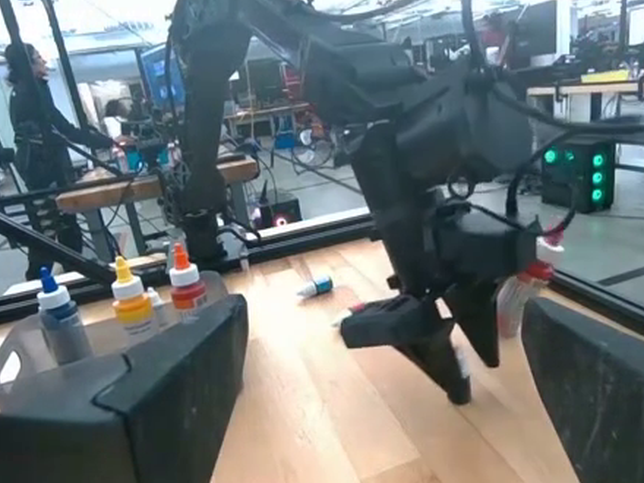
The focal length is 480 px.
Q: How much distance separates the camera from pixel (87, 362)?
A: 381 millimetres
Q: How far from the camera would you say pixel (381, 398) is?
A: 394 millimetres
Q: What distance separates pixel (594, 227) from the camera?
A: 2802 millimetres
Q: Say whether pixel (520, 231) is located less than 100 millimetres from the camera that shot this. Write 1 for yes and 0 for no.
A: 0
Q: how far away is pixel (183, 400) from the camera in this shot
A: 75 millimetres
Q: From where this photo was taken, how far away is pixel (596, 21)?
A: 2918 millimetres
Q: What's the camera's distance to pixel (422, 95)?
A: 309 millimetres
